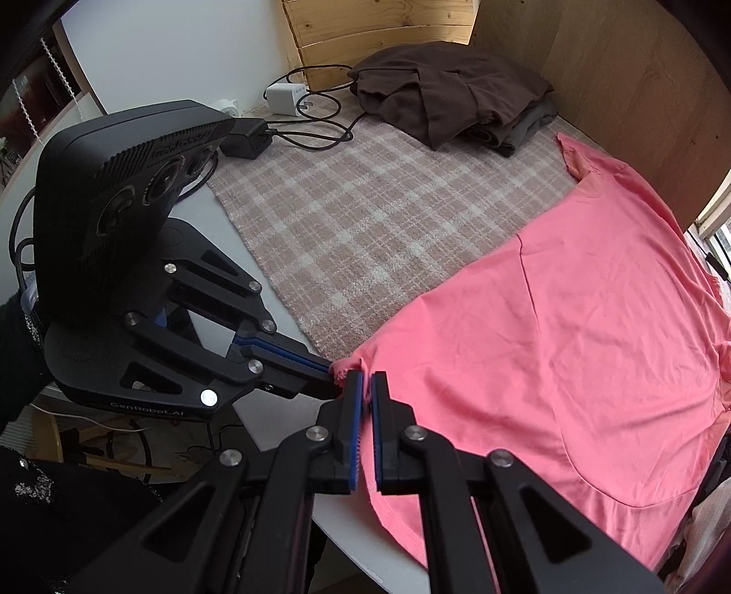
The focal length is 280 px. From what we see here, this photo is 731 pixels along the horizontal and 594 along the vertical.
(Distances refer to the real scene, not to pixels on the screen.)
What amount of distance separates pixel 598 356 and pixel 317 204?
296mm

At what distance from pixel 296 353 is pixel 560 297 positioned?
214mm

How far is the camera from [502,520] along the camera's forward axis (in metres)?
0.046

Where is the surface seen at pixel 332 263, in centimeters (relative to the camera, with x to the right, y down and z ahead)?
(-2.8, -3.4, 22.8)

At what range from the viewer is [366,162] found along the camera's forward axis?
0.274 metres

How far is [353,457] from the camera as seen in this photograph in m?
0.073

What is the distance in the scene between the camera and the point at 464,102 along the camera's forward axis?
250 mm

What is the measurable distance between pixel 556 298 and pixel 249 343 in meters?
0.231

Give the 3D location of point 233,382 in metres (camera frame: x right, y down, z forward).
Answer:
(-0.056, 0.032, 0.105)

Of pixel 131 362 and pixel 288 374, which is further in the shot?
pixel 288 374

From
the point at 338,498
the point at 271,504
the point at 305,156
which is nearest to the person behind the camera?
the point at 271,504

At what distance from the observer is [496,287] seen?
206mm

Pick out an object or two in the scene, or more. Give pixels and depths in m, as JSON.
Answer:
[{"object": "plaid cloth", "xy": [365, 219], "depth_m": 0.244}, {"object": "pink T-shirt", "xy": [570, 347], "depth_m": 0.183}]

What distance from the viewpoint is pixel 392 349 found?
181 mm

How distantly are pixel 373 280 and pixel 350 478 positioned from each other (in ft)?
0.550

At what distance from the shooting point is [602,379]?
0.169m

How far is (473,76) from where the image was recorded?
27.8 cm

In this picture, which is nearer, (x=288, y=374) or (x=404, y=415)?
(x=404, y=415)
